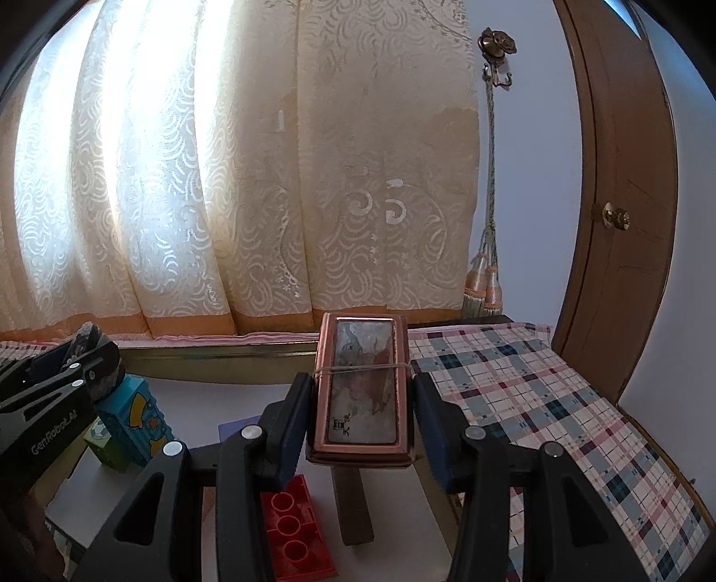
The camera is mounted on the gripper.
- Suppose the left side of the image were blacked out. Would the part of the plaid cloth seen at (503, 374) be hidden?
1. yes
2. no
- 2. no
- Which side edge of the frame is the plaid cloth seen at (503, 374) farthest from: right or left?
1. right
2. left
- 2. left
